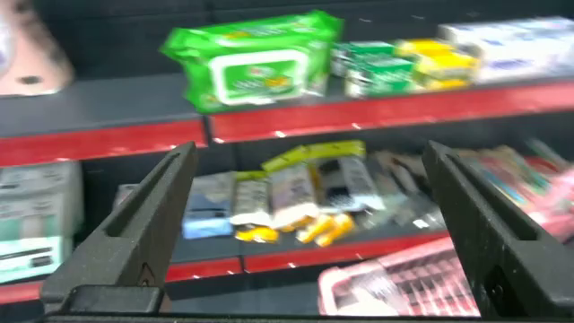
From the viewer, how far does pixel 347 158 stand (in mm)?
775

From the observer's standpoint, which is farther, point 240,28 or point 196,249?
point 196,249

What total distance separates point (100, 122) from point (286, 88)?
0.267 metres

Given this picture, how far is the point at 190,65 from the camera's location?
35.8 centimetres

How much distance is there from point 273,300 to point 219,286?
0.627 ft

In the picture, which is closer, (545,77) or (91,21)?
(545,77)

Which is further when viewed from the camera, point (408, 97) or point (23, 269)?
point (23, 269)

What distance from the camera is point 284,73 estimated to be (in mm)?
380

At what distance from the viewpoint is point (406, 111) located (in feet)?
1.404

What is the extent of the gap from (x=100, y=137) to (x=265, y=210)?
423 mm

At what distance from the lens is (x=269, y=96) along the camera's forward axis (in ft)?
1.324

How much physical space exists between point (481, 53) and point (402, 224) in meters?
0.426

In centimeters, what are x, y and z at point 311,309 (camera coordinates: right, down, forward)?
(8.4, 48.0, 94.8)

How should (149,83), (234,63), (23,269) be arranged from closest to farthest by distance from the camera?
(234,63) → (149,83) → (23,269)

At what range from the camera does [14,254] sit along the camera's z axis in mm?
698

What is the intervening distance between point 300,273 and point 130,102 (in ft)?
2.631

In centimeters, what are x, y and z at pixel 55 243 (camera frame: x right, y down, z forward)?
(-55.0, 19.9, 70.0)

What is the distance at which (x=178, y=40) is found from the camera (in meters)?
0.353

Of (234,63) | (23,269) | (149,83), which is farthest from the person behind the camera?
(23,269)

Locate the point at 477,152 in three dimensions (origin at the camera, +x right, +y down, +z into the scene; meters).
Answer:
(0.549, -0.024, 0.840)

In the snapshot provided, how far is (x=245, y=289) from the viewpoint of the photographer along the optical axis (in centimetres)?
100.3

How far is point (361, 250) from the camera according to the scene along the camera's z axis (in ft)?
2.322

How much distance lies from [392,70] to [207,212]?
55.1cm
